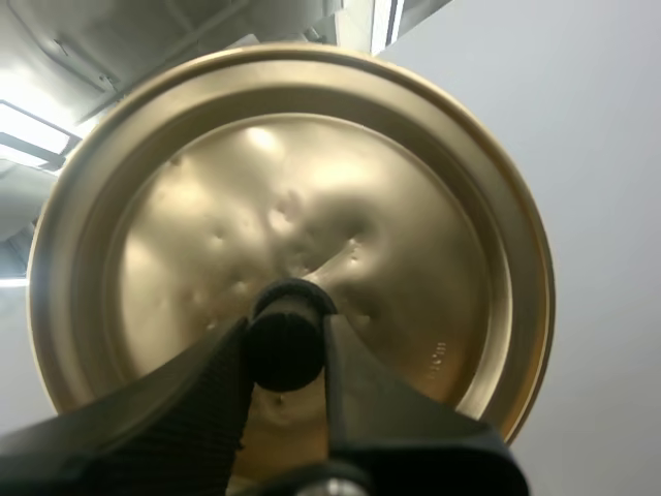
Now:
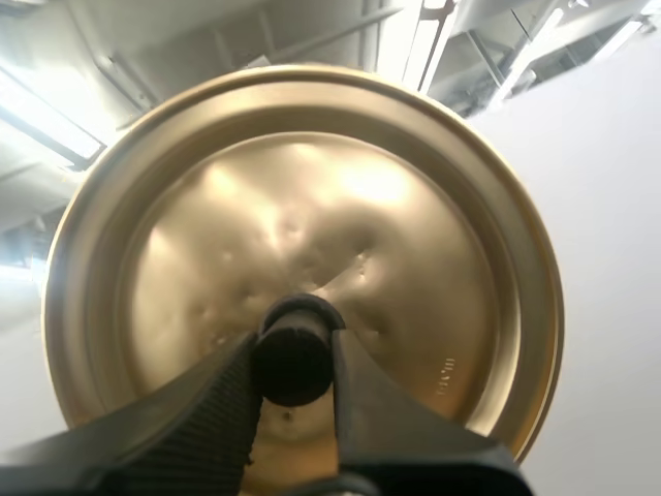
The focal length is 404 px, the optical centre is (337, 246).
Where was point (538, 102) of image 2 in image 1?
out of view
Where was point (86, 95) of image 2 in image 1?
[41, 86]
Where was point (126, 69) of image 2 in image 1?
[77, 51]
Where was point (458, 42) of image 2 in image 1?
out of view
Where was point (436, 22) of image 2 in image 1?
out of view
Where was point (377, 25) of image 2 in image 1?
out of view
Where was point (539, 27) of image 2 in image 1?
out of view
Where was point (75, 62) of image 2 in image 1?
[20, 51]
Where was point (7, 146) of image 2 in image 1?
out of view
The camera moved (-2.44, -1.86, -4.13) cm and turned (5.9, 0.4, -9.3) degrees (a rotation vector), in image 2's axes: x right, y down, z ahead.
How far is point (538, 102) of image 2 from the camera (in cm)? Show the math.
In image 1: out of view, so can't triangulate
Estimated depth ≈ 45.5 cm
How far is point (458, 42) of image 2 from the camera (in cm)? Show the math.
In image 1: out of view, so can't triangulate
Estimated depth ≈ 265.2 cm
